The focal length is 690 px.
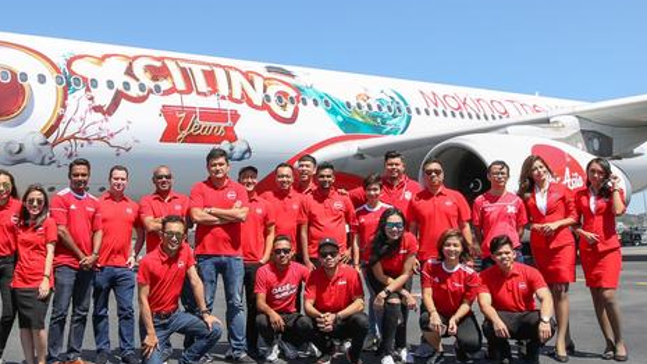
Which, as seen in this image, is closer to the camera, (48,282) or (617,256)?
(48,282)

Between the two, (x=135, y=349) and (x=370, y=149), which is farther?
(x=370, y=149)

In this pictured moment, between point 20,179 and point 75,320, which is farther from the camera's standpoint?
point 20,179

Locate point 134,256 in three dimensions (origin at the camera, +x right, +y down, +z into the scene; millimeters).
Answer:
(-1507, 593, 5383)

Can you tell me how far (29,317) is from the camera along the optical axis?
4.55 metres

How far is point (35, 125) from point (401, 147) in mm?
6151

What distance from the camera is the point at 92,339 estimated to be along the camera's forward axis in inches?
233

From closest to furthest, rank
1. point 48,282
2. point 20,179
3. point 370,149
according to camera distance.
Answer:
point 48,282, point 20,179, point 370,149

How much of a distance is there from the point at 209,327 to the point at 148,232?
42.2 inches

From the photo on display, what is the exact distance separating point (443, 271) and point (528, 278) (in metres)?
0.62

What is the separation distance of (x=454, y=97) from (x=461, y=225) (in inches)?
397

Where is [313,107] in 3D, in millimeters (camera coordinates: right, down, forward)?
(-183, -1365, 12615)

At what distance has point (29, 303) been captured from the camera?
458 centimetres

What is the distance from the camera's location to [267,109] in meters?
11.8

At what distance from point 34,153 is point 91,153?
2.62ft

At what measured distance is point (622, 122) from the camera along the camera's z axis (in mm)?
13567

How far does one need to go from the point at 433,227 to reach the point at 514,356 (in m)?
1.20

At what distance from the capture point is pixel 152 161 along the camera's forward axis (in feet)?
34.1

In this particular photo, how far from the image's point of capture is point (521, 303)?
17.0ft

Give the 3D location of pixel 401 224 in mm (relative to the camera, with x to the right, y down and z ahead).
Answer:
(594, 325, 5282)

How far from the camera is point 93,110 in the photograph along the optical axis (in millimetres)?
9865

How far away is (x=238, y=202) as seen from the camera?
554 cm

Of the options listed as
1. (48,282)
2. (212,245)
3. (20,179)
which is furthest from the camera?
(20,179)
